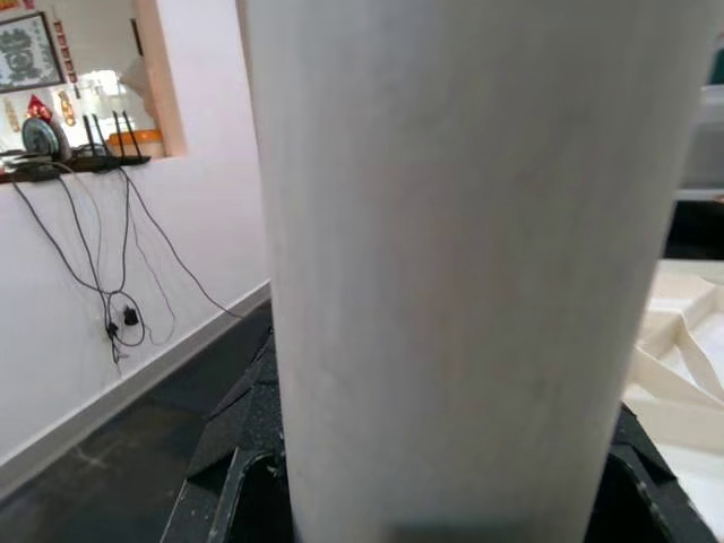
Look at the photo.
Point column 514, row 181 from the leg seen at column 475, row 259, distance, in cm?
0.9

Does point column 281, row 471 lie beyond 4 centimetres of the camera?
Yes

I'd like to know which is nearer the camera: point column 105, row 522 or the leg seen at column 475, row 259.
leg seen at column 475, row 259

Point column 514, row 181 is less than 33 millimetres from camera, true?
No

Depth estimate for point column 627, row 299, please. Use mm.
54

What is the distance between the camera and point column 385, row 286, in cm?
5.1

